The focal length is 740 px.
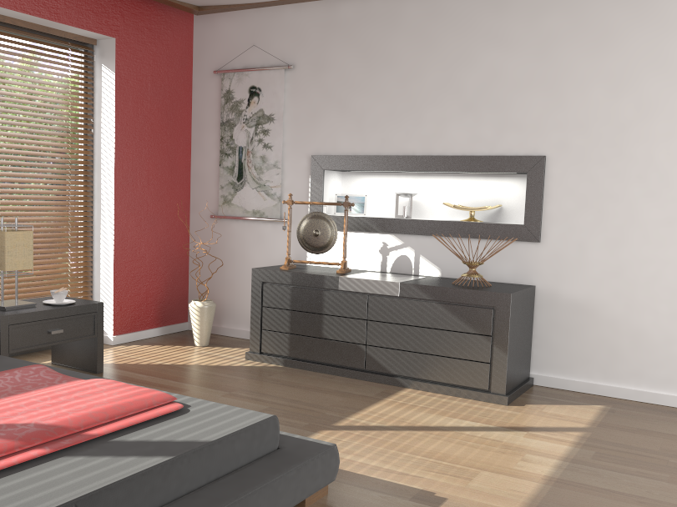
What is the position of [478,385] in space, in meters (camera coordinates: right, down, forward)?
(0.77, 0.73, 4.09)

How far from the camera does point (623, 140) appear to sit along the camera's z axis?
4211mm

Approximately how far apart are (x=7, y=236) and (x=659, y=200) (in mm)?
3531

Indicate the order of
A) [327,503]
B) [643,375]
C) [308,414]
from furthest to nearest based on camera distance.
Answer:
[643,375] > [308,414] > [327,503]

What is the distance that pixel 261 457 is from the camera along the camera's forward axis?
254cm

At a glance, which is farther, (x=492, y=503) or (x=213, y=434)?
(x=492, y=503)

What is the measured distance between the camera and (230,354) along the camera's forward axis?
4.96m

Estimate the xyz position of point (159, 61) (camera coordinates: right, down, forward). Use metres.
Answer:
(-1.30, -1.39, 5.35)

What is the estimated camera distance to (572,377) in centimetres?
441

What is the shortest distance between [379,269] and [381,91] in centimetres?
118

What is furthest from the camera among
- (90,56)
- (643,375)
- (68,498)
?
(90,56)

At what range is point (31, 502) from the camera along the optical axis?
1786mm

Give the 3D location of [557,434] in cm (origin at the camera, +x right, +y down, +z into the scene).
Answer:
(104, 86, 355)

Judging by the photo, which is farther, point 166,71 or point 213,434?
point 166,71

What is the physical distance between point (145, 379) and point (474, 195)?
239 cm

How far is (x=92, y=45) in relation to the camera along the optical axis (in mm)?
5051

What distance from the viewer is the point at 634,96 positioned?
4.18 metres

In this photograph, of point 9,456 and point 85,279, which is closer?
point 9,456

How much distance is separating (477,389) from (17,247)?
263 centimetres

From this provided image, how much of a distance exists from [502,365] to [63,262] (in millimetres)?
2918

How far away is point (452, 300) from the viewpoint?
4147 mm

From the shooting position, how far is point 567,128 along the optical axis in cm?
435

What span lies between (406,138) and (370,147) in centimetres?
27
